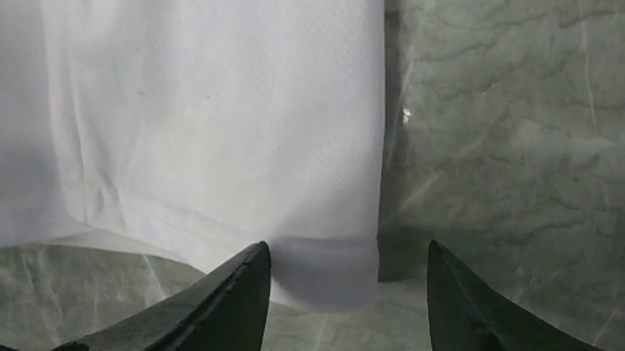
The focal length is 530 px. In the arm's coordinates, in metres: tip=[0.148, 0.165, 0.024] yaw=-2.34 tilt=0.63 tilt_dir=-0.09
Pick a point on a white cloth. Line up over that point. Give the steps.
White cloth: at (157, 47)
Going straight down, the gripper lands at: (349, 255)
Offset right in the picture ≈ -0.065 m
Offset up in the picture ≈ 0.054 m
Picture right, in the arm's axes = (cos(yaw), sin(yaw)) = (cos(-2.34), sin(-2.34)) = (-0.696, -0.718)
Picture up, in the arm's axes = (-sin(yaw), cos(yaw)) = (0.718, -0.696)
Move = offset right × picture right + offset up × picture up = -0.065 × (-0.696, -0.718) + 0.054 × (0.718, -0.696) = (0.084, 0.009) m
New position = tip + move = (0.148, 0.165) + (0.084, 0.009) = (0.232, 0.174) m
Distance to move = √(0.084² + 0.009²) = 0.084 m
Lined up before moving (within 0.02 m)? 0.084 ≥ 0.02, so no
